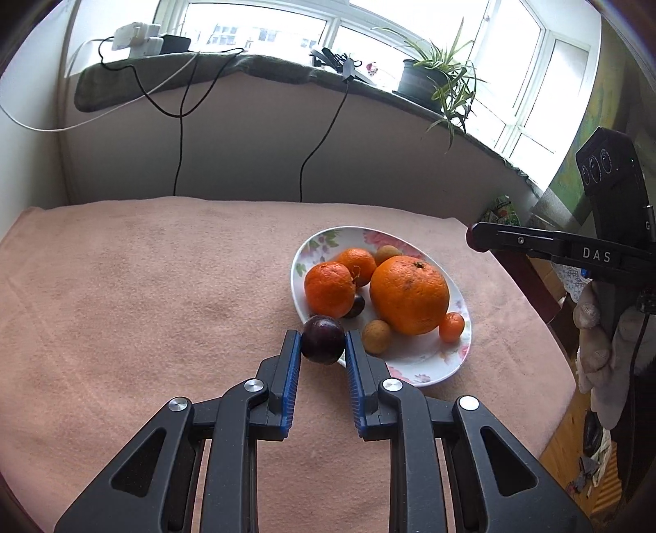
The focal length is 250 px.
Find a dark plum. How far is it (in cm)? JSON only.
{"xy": [323, 340], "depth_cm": 11.2}
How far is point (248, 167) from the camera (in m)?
0.406
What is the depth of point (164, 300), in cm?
17.7
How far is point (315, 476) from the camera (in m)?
0.117
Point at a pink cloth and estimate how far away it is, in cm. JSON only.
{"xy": [143, 295], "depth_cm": 17.2}
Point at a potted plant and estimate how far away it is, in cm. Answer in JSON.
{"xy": [426, 84], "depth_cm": 42.3}
